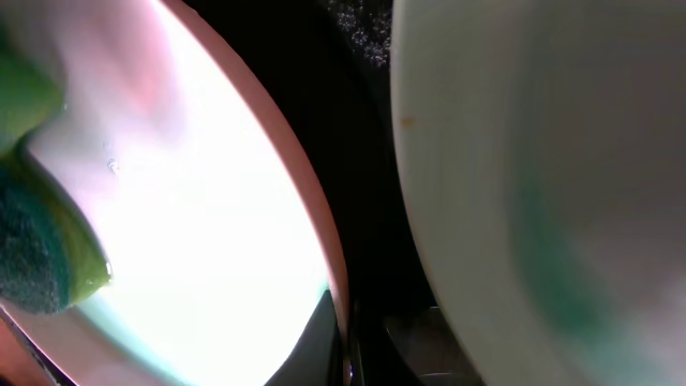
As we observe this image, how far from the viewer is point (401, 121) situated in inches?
2.88

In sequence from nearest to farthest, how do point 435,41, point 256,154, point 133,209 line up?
point 435,41 → point 256,154 → point 133,209

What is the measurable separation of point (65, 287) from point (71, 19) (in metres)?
0.107

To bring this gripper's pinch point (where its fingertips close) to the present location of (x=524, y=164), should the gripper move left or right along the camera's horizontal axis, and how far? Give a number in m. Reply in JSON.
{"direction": "right", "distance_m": 0.037}

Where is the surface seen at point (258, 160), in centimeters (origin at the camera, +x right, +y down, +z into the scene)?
(-2.2, -0.9, 9.5)

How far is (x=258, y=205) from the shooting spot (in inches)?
4.04

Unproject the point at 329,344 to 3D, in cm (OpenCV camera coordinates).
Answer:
(-0.2, 2.9, 6.5)

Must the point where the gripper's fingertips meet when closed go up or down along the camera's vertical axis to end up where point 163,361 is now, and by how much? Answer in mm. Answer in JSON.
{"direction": "down", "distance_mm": 46}

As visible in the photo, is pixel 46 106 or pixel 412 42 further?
pixel 46 106

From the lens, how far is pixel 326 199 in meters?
0.094

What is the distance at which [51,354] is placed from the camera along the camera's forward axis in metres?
0.164

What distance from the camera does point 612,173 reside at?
2.42 inches

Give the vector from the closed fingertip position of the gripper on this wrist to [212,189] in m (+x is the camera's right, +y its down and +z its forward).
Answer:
(-0.039, -0.036, 0.013)

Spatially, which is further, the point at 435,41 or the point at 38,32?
the point at 38,32

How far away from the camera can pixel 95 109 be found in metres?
0.113

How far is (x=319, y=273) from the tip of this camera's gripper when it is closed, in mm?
14

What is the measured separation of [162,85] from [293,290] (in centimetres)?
7.1

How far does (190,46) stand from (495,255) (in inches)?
3.47

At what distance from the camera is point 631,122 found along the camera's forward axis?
0.188 ft

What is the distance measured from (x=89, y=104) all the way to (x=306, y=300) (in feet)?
0.314

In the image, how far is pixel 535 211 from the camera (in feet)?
0.231

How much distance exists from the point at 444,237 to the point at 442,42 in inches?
1.60

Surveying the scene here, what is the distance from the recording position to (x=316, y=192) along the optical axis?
0.297 ft

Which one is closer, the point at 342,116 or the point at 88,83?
the point at 342,116

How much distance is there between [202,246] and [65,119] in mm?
66

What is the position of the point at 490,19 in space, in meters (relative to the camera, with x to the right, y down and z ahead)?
(0.028, -0.032, 0.063)

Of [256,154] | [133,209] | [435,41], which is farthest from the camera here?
[133,209]
